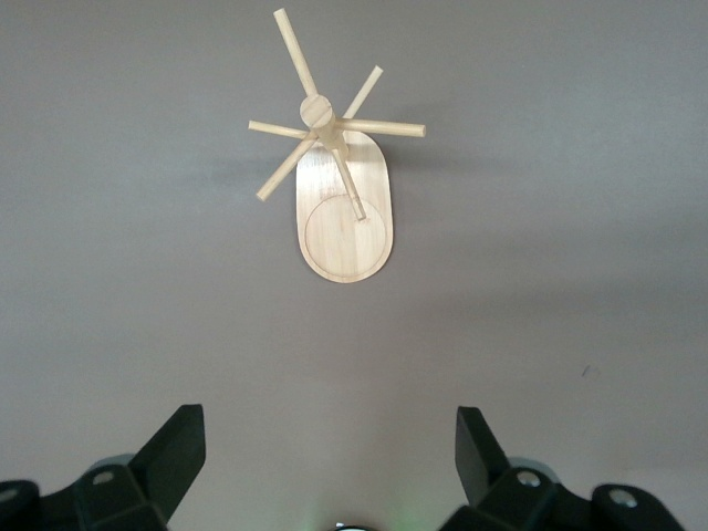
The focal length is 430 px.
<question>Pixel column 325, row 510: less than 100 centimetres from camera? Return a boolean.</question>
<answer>True</answer>
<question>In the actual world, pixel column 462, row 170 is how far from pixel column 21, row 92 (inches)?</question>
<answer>The distance is about 25.4 inches.</answer>
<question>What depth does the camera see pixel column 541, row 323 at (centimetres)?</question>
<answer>Roughly 64.7 centimetres.</answer>
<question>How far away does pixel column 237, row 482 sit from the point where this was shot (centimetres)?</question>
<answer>Maybe 70.9 centimetres.</answer>
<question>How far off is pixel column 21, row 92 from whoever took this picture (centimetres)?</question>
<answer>Roughly 61.4 centimetres from the viewpoint.</answer>
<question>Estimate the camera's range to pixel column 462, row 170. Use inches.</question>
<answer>The camera is 24.2 inches from pixel column 462, row 170.</answer>
